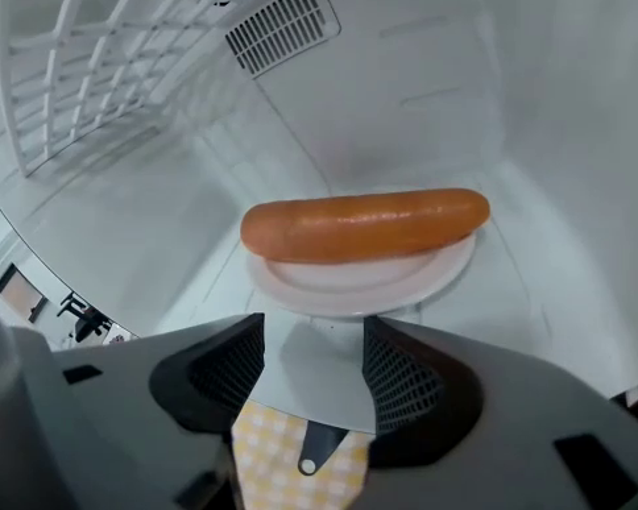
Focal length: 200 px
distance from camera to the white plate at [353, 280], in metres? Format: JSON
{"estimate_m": 0.14}

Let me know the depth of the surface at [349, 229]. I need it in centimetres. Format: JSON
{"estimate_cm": 12}

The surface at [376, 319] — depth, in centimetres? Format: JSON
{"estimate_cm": 10}

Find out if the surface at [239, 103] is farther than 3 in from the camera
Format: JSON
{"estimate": true}

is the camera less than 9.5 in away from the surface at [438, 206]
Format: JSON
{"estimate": true}

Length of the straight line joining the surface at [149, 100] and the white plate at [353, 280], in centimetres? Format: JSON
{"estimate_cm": 28}

